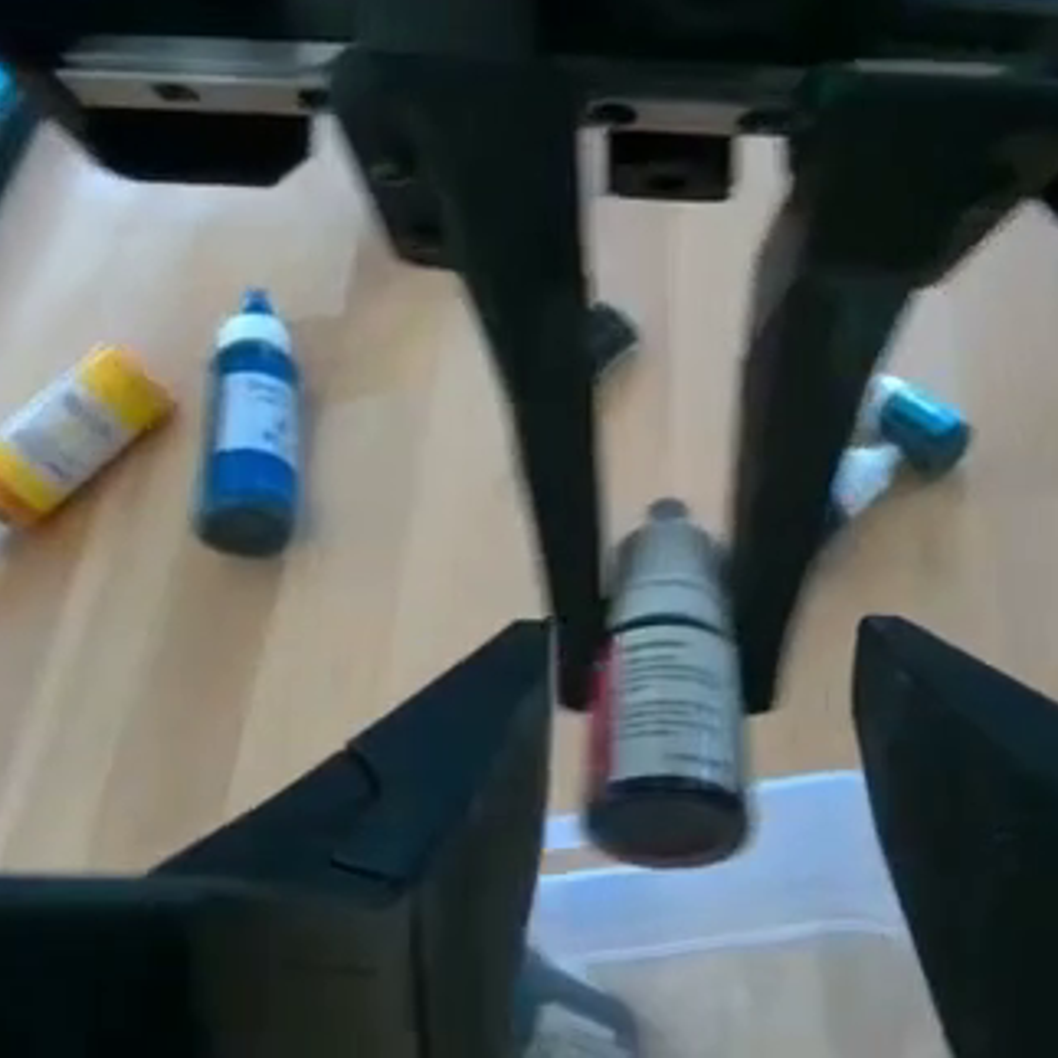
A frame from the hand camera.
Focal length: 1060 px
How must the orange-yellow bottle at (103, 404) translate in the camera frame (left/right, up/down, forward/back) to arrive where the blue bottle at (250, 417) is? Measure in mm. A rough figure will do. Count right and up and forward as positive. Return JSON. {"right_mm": 71, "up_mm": -7, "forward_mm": -37}
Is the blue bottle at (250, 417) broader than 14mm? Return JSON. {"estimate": true}
